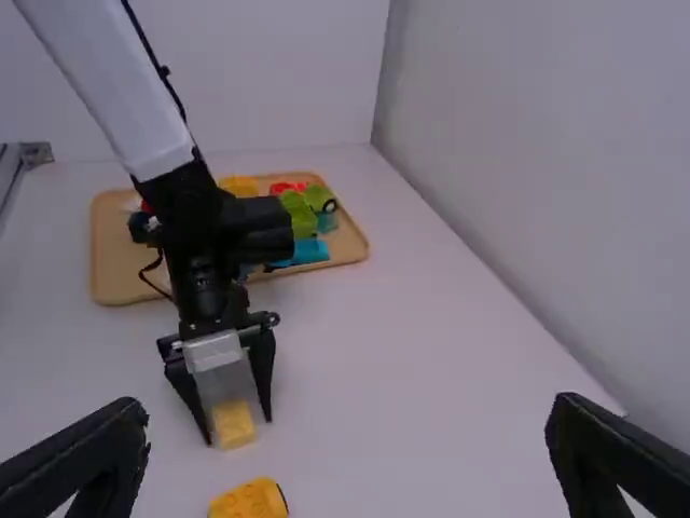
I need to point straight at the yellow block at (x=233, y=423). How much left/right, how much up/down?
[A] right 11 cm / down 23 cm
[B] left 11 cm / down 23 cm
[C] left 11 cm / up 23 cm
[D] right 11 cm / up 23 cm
[B]
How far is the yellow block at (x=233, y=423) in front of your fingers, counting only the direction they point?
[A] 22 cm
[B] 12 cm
[A]
